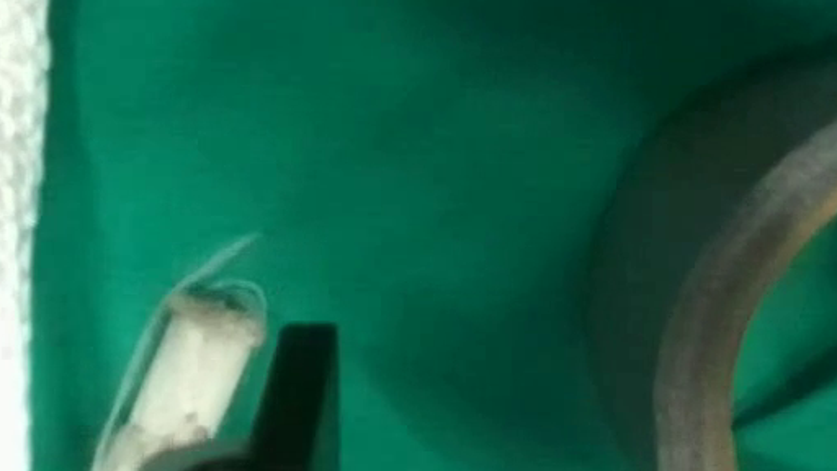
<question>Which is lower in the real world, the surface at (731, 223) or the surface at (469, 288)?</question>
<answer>The surface at (469, 288) is lower.</answer>
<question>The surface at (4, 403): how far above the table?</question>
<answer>It's 2.6 cm up.</answer>
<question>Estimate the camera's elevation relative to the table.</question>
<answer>The camera is at 18.8 cm.</answer>
